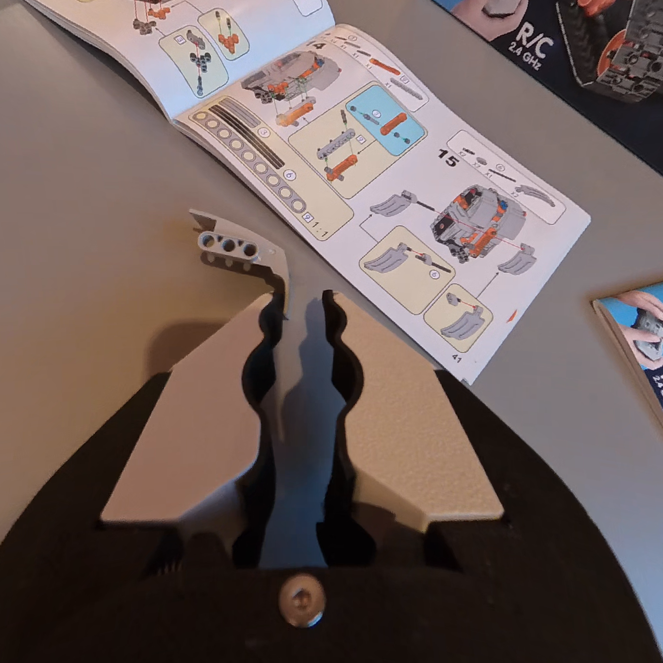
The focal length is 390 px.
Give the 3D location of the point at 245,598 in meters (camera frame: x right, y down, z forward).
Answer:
(-0.011, 0.034, 0.050)

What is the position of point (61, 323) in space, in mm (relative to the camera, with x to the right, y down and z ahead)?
(-105, -3, 145)

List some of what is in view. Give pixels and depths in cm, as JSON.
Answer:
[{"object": "booklet", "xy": [297, 89], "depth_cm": 19.9}, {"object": "table", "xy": [45, 189], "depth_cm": 16.3}]

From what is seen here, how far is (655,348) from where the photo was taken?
7.40 inches

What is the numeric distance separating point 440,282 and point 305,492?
0.11 meters

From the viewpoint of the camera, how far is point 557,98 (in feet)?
0.81

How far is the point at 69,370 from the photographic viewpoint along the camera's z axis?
0.459ft

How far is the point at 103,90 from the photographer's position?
0.19m

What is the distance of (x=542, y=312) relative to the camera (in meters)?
0.19

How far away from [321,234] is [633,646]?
15.7 cm

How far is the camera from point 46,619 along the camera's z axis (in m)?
0.05

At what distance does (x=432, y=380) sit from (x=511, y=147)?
19.2cm

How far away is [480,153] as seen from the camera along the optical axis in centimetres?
21.7

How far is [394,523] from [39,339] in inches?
5.70

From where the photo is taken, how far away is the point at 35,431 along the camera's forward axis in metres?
0.13
